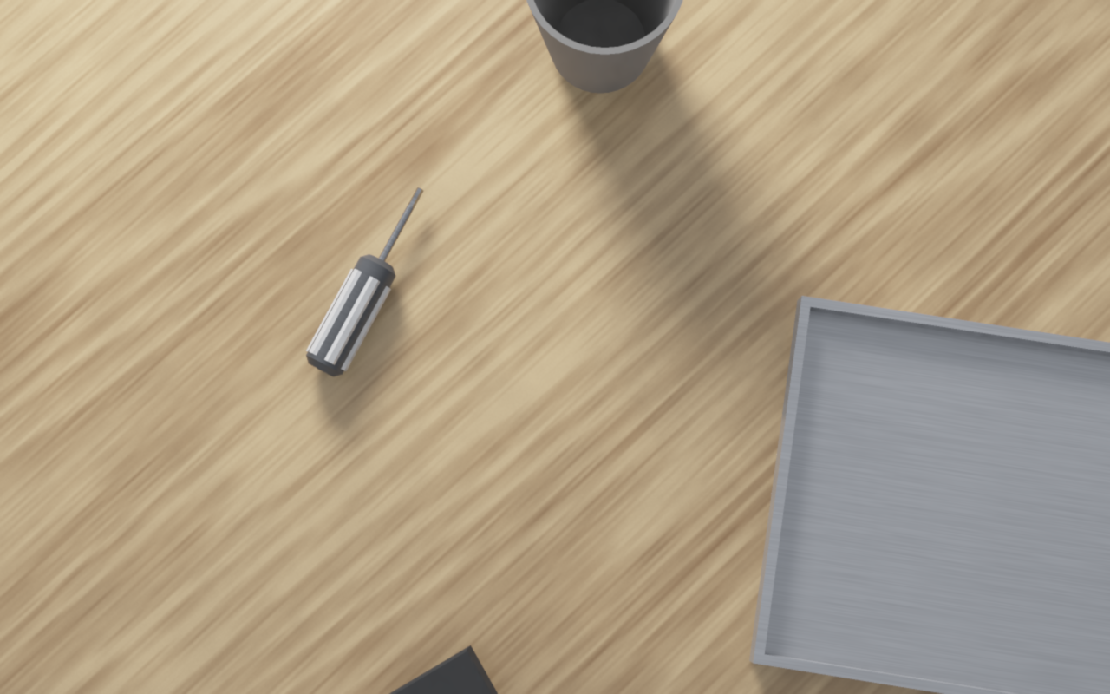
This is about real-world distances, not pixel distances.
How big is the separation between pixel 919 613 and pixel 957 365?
12.0 cm

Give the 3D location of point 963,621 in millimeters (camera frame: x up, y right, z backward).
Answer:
(-130, 193, -641)

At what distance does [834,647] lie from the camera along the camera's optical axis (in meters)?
0.640

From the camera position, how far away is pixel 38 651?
646 mm

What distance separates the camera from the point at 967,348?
0.659m

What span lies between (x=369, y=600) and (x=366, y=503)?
4.6cm

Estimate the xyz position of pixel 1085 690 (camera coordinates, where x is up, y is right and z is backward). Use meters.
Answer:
(-0.161, 0.248, -0.636)

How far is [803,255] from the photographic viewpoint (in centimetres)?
67.0

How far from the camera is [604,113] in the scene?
2.234 ft

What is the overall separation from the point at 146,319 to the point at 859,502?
35.8 cm

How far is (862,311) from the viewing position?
0.652 metres

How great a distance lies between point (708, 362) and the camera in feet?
2.174

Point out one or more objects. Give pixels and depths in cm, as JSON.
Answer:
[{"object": "screwdriver", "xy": [355, 306], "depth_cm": 64.7}]

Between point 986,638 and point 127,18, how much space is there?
1.712ft

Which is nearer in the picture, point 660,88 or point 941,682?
point 941,682

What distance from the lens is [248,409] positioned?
66.1 centimetres

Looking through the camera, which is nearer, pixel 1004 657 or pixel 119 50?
pixel 1004 657
